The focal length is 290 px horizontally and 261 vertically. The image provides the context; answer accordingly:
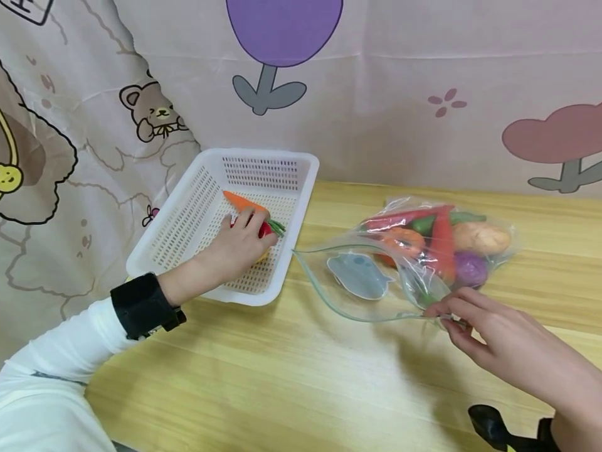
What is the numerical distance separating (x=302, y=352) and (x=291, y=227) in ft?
0.71

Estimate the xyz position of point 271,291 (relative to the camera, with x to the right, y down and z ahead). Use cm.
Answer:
(-4.3, 10.4, 40.7)

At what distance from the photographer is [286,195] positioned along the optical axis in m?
0.64

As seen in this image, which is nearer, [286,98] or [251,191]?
[286,98]

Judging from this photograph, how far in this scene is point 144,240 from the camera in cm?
47.6

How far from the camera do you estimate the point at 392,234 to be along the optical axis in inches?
19.91

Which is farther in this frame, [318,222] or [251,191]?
[251,191]

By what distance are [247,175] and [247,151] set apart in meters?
0.06

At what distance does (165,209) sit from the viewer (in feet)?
1.70

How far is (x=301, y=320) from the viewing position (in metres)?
0.48

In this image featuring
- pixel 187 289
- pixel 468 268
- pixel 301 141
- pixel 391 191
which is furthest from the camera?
pixel 391 191

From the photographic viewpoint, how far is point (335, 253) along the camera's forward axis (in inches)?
20.98

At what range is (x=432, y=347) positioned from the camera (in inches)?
17.49

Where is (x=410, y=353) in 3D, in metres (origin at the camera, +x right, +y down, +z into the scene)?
(0.159, 0.208, 0.442)

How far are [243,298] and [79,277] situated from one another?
0.29 meters

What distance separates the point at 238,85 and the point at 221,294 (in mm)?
365

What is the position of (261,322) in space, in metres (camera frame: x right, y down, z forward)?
(-0.066, 0.179, 0.477)

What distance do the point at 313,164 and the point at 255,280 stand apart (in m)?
0.26

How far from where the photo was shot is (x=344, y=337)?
0.46 m

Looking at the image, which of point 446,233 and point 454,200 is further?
point 454,200

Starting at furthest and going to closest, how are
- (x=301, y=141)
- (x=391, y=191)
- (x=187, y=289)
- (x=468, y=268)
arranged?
(x=391, y=191), (x=301, y=141), (x=468, y=268), (x=187, y=289)

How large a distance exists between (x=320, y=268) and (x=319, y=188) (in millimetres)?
229

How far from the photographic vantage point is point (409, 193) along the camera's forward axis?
23.57 inches
